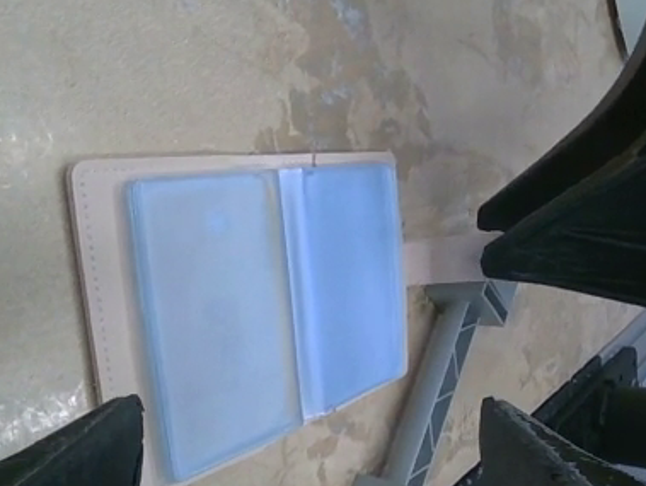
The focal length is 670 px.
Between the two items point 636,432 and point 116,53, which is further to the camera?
point 636,432

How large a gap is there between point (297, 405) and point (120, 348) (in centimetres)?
7.5

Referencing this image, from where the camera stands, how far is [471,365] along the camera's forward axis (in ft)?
1.214

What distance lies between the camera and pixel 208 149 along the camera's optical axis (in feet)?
0.742

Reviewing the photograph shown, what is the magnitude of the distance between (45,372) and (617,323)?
53.1 cm

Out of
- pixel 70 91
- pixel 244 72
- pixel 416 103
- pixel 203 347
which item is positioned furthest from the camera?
pixel 416 103

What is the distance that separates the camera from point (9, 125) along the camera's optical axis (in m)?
0.175

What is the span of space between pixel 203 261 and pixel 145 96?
0.053m

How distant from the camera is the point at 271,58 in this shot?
24.9cm

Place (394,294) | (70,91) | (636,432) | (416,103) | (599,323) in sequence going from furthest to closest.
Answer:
(599,323) → (636,432) → (416,103) → (394,294) → (70,91)

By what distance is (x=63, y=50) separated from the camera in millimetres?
187

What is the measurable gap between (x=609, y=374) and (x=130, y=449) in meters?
0.488

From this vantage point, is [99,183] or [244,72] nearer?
[99,183]

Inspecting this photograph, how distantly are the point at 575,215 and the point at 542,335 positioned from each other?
213mm

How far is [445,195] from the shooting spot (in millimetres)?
347

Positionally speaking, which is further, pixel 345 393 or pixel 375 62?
pixel 375 62

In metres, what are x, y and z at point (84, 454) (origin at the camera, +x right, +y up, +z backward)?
(-0.040, -0.036, -0.110)

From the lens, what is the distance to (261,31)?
0.246 metres

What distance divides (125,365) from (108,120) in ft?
0.235

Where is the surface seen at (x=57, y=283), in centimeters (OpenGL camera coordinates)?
(-7.3, -1.1, -18.4)

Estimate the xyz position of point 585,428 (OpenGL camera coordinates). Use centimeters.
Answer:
(19.7, -13.9, -48.0)

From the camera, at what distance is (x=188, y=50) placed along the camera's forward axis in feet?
0.722

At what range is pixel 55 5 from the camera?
0.186m
